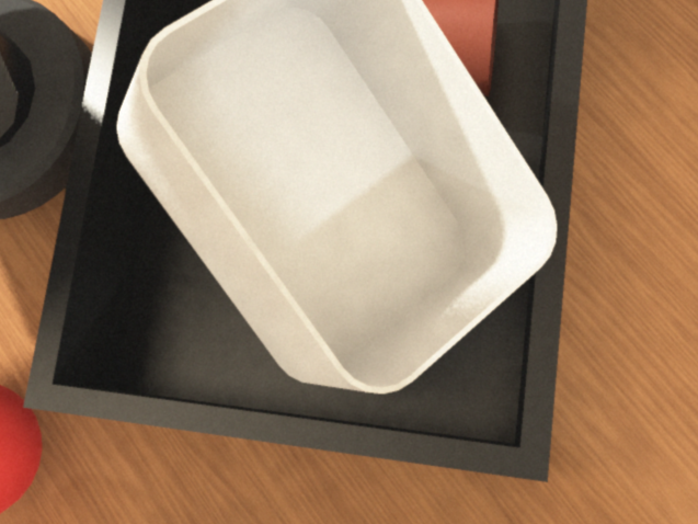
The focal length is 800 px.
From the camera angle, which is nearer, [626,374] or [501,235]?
[501,235]

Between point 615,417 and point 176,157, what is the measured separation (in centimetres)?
27.3

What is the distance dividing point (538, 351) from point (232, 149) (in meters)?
0.170

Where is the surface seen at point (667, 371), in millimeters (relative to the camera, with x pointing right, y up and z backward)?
(171, -58, -428)

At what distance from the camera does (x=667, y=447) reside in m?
0.421

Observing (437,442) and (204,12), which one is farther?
(437,442)

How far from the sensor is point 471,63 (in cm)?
42.2

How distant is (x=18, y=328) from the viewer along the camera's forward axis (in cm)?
49.7

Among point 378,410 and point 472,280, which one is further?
point 378,410

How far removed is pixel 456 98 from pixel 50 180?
0.269 metres

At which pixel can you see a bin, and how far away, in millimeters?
(336, 180), 392 millimeters

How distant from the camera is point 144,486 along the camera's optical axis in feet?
1.522

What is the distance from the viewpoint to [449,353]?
1.465 ft

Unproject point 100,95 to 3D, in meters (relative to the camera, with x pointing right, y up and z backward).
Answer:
(-0.135, 0.090, -0.433)

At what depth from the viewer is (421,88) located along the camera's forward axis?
367mm

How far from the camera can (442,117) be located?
0.368 meters

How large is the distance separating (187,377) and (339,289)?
0.437ft

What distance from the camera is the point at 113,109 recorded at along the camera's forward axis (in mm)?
441
